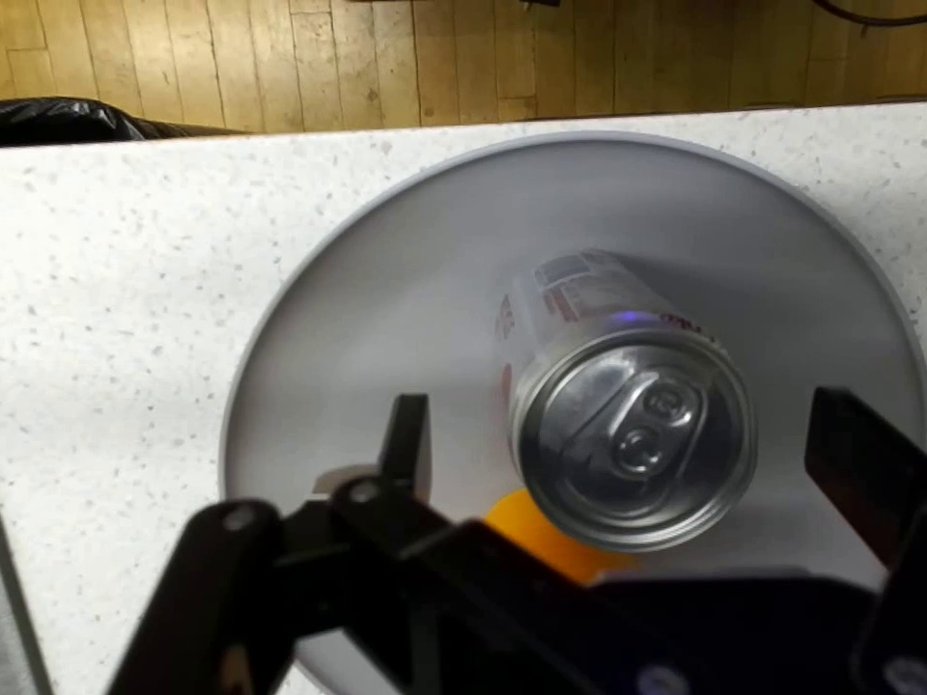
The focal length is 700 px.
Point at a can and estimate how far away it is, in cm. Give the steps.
Location: (629, 413)
Endpoints: (509, 449), (724, 351)
Size in pixels = sqrt((724 - 509)^2 + (449 - 351)^2) = 236 px
Real size: about 5.2 cm
Distance = focal length * real size / size in pixels = 700 * 5.2 / 236 = 15.4 cm
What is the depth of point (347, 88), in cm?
105.2
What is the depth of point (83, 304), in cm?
25.2
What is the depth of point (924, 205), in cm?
25.2
